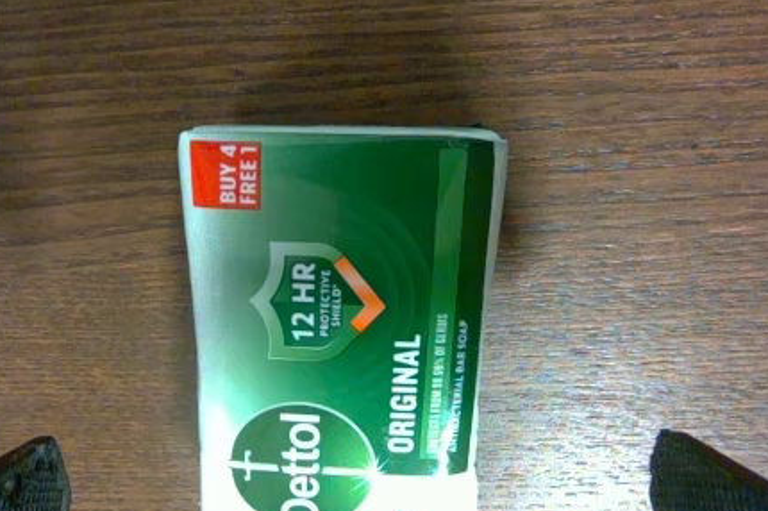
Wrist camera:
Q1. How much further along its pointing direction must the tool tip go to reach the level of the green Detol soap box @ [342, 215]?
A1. 2.0 cm

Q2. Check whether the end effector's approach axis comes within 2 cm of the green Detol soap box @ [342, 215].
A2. no

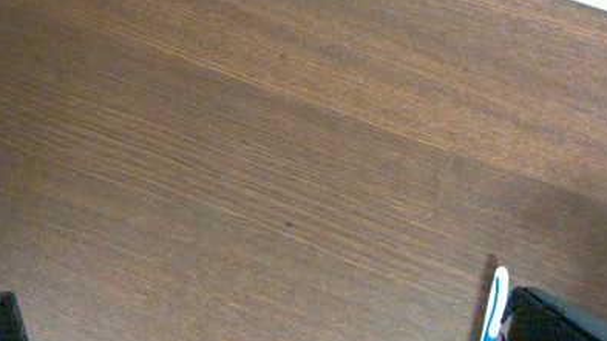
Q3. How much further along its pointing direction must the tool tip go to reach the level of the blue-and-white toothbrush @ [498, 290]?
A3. 20.8 cm

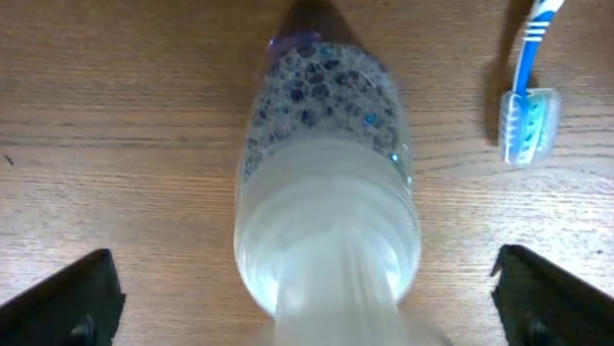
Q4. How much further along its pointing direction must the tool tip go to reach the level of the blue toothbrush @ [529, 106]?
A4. 11.4 cm

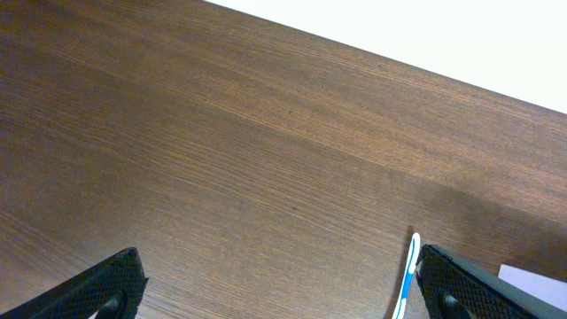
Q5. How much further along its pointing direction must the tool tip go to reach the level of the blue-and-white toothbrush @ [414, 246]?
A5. 20.8 cm

